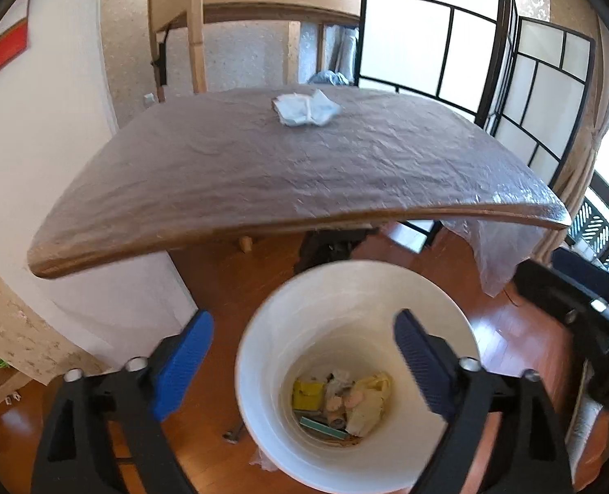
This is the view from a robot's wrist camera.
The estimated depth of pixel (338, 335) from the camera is 39.4 cm.
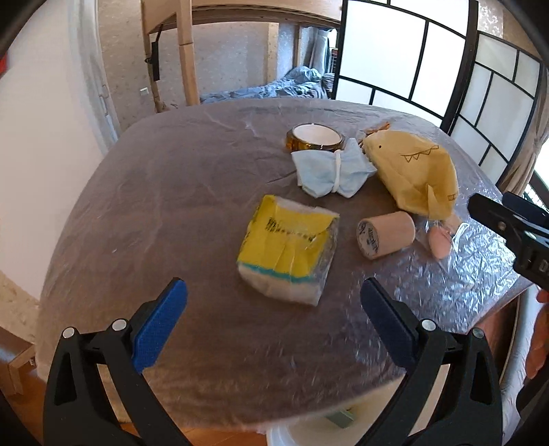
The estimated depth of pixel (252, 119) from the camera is 27.8 cm.
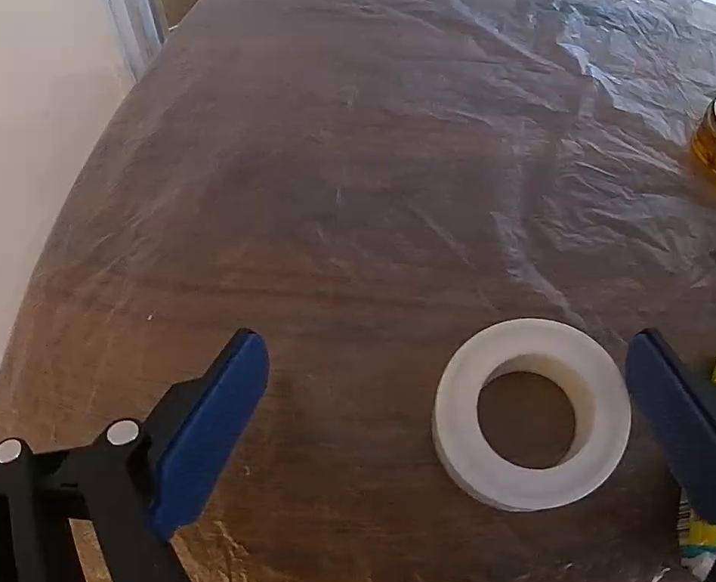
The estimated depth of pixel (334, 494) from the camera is 11.0 cm.
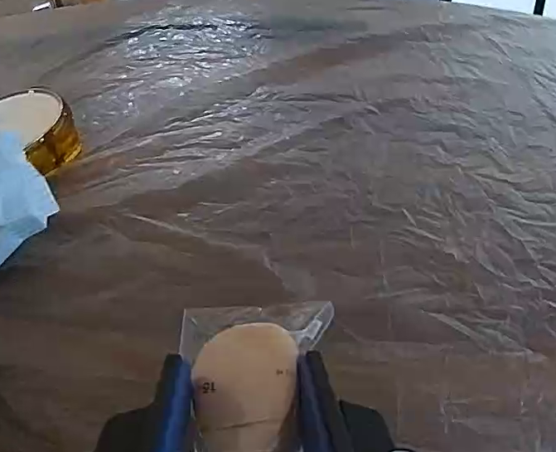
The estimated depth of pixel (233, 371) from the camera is 11.3 cm.
